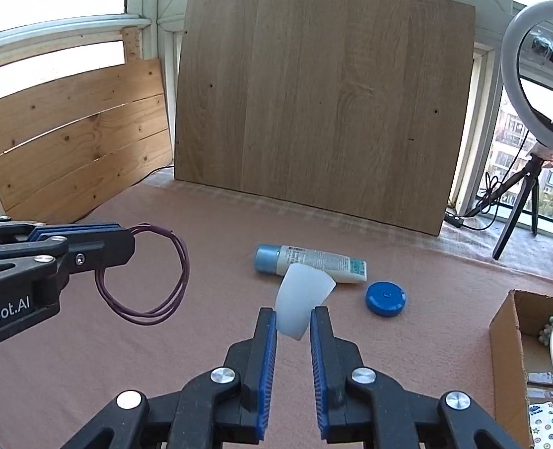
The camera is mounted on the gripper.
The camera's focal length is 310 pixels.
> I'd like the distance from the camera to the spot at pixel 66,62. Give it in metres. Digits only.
0.440
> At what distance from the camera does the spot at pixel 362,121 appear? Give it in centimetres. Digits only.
46.1
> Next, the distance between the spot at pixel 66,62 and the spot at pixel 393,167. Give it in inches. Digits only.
25.7
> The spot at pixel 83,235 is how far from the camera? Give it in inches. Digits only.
4.6
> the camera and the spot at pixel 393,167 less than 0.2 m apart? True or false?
False
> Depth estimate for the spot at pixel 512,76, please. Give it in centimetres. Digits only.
33.6
